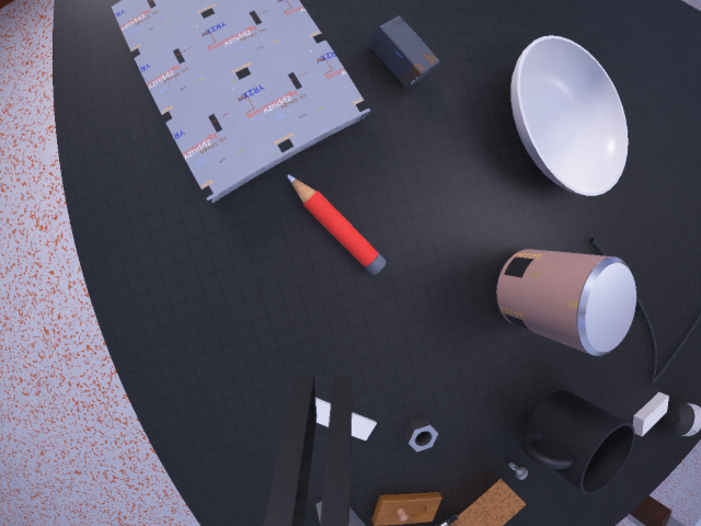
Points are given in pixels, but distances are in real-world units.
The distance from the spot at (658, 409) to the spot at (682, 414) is 76 mm.
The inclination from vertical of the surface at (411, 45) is 90°.
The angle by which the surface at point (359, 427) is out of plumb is 90°.
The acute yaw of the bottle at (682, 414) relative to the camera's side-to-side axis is 20°.
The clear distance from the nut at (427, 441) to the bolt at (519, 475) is 120 mm.
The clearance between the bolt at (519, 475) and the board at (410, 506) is 85 mm.
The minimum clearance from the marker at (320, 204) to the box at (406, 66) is 118 mm.
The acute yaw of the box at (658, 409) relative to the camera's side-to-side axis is 17°.
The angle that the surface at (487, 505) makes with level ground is 90°.
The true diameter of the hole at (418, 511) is 18 mm.
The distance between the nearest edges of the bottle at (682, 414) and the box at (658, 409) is 12 mm.
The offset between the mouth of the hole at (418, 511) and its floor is 4 mm.
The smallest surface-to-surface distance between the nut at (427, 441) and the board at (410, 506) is 63 mm.
